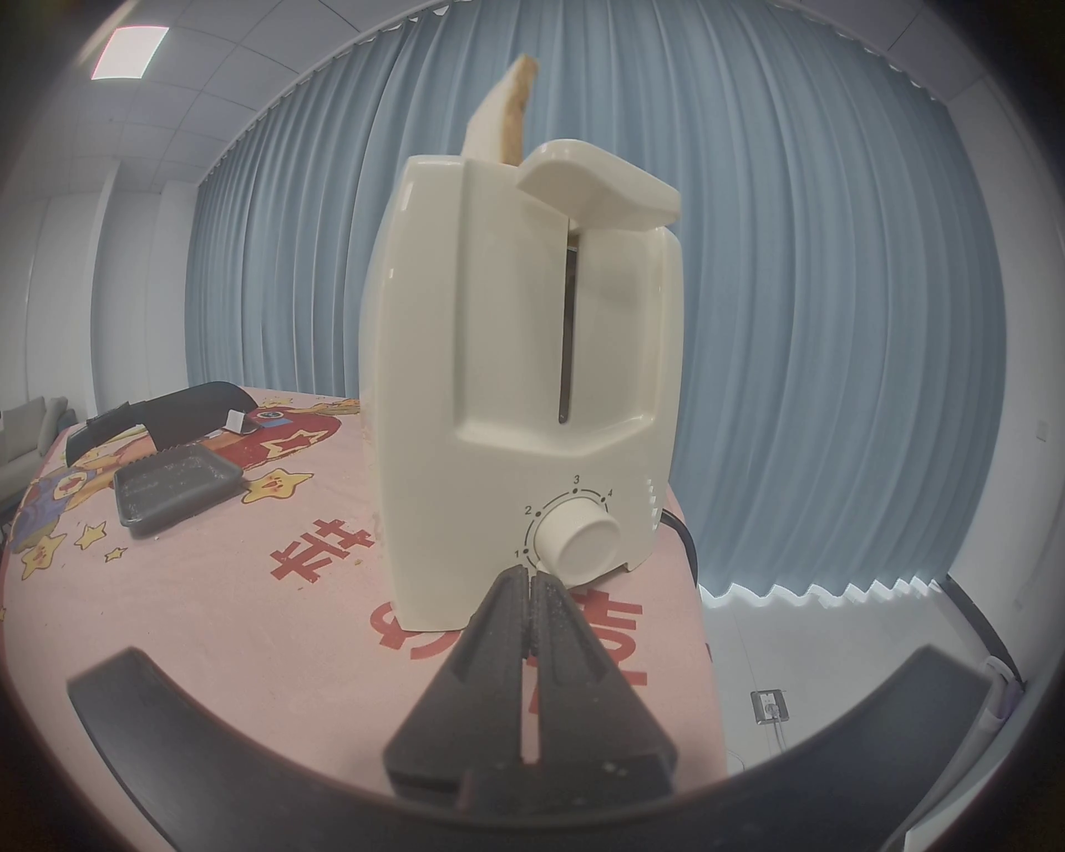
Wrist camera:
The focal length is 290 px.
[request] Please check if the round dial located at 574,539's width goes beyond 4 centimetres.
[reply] No
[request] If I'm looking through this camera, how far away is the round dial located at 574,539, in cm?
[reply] 9.0 centimetres, roughly.
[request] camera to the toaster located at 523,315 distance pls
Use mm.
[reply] The toaster located at 523,315 sits about 82 millimetres away.
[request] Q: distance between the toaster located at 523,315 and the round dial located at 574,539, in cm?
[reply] Around 7.2 centimetres.
